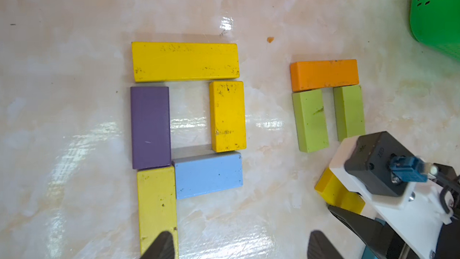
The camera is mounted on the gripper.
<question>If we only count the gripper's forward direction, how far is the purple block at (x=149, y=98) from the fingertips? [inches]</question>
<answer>Approximately 4.5 in.</answer>
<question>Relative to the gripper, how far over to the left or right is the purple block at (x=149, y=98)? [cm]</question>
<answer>7.5 cm to the left.</answer>
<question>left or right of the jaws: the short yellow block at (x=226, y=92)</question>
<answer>The answer is left.</answer>
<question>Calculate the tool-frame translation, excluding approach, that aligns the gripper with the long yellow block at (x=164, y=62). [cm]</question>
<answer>Shift 6.5 cm to the left and 2.7 cm up.</answer>
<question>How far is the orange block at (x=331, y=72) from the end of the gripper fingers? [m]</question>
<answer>0.218 m away.</answer>
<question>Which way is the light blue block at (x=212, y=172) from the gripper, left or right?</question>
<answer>Left, judging by the image.</answer>
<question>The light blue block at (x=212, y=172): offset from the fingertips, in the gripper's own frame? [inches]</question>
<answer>The TCP reaches the light blue block at (x=212, y=172) after a tool-frame translation of 1.1 in to the left, 2.2 in down and 4.0 in forward.</answer>
